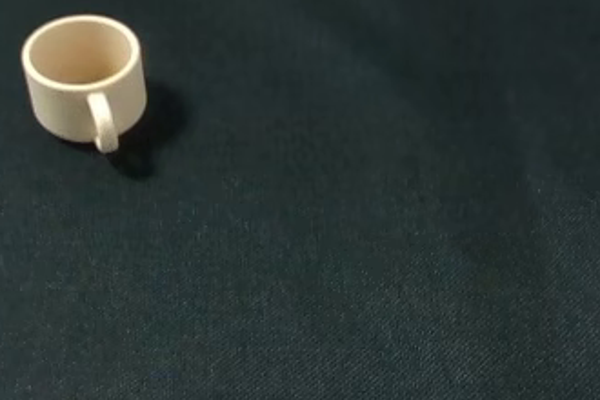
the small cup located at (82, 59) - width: 53 mm
